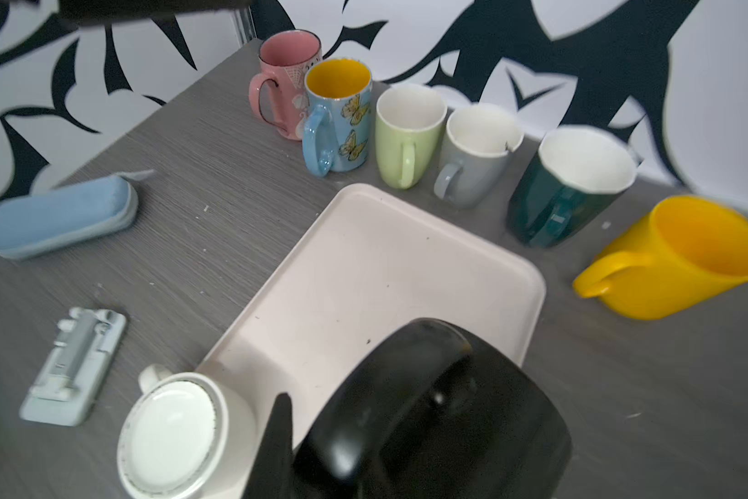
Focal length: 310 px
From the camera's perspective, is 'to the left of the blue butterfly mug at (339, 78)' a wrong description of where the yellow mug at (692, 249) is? Yes.
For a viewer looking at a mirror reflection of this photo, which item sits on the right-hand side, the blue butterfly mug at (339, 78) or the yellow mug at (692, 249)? The blue butterfly mug.
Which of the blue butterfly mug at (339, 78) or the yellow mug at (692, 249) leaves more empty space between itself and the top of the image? The yellow mug.
